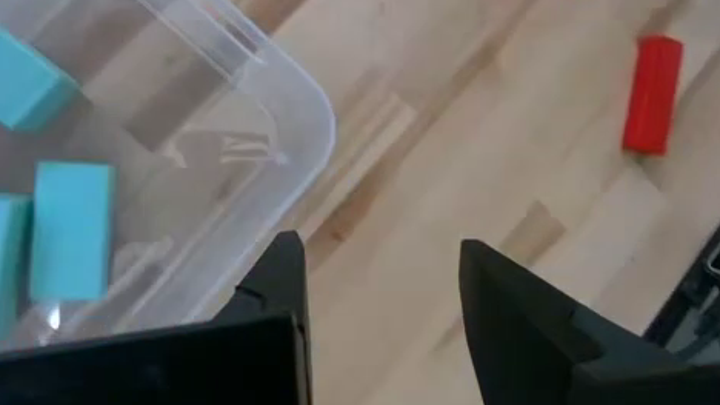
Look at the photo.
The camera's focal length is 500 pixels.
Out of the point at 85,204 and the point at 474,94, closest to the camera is the point at 85,204.
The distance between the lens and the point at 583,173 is 0.31 meters.
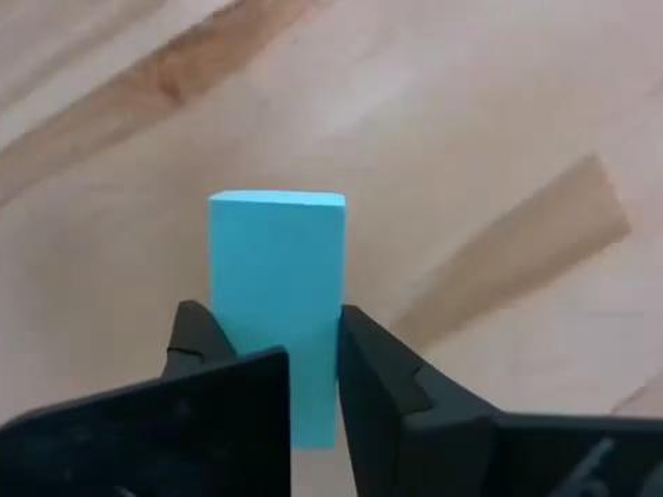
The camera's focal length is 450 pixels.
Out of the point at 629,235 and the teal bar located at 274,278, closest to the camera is the teal bar located at 274,278.
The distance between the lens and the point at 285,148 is 0.12 meters.
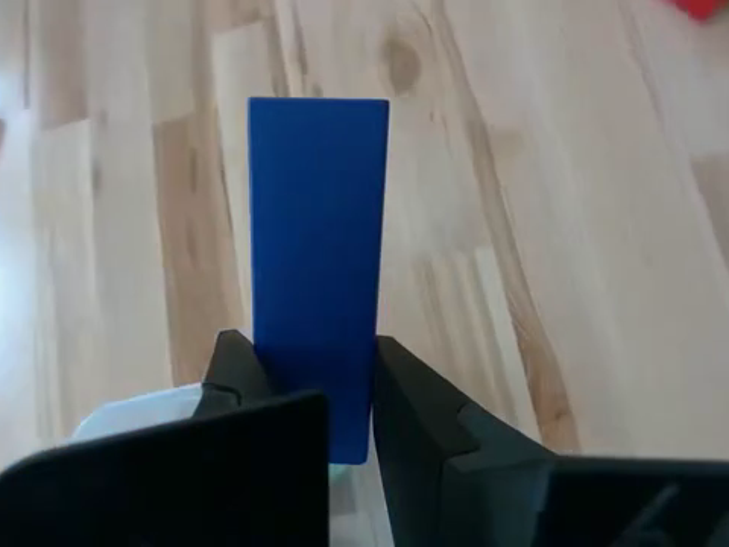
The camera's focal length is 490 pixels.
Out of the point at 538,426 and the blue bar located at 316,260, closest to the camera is the blue bar located at 316,260.
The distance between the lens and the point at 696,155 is 0.23 meters.
